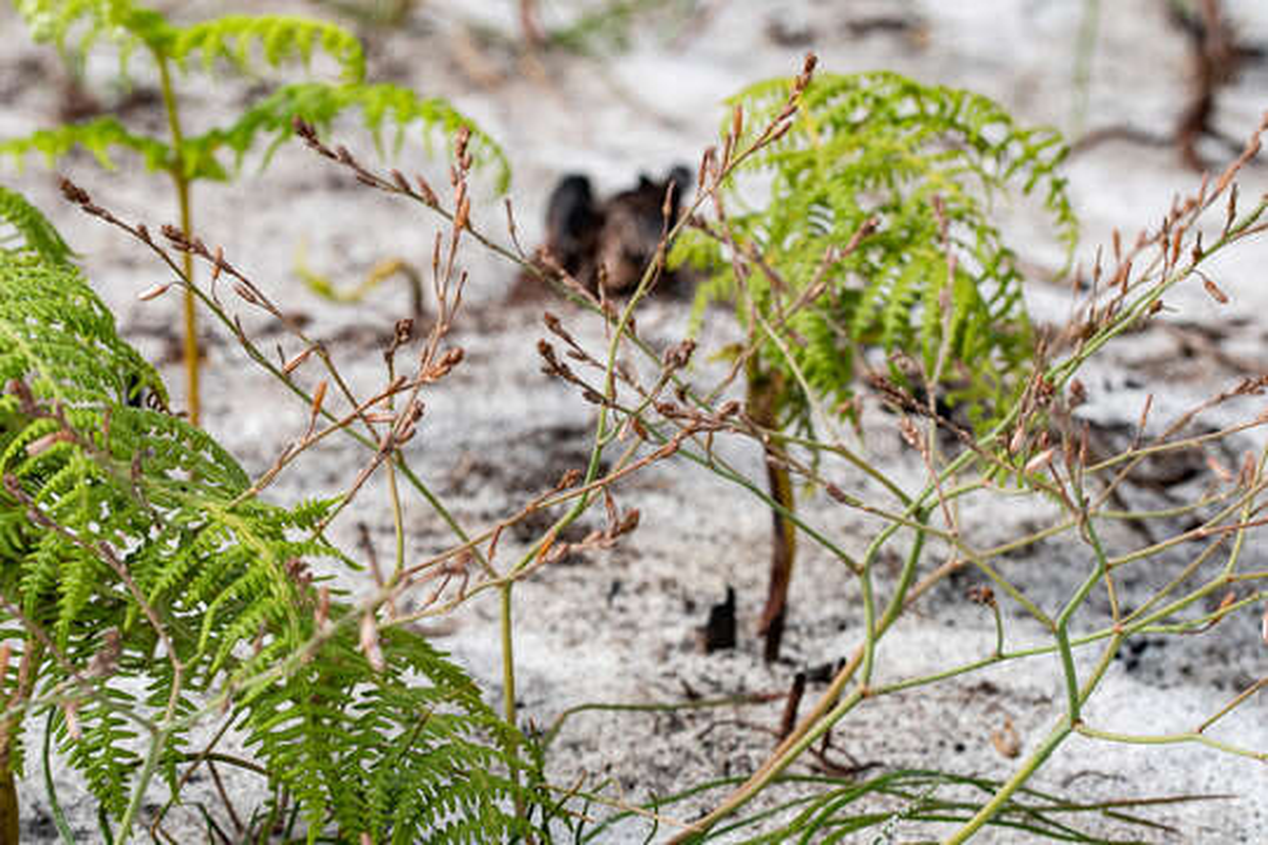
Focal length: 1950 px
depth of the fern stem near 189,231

It's about 104.9cm away.

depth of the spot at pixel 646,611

It's about 102.1cm away.

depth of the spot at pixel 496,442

It's about 118.7cm away.

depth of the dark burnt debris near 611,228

It's about 137.0cm away.

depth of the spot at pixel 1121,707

It's about 96.0cm away.

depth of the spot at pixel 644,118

It's about 173.6cm away.

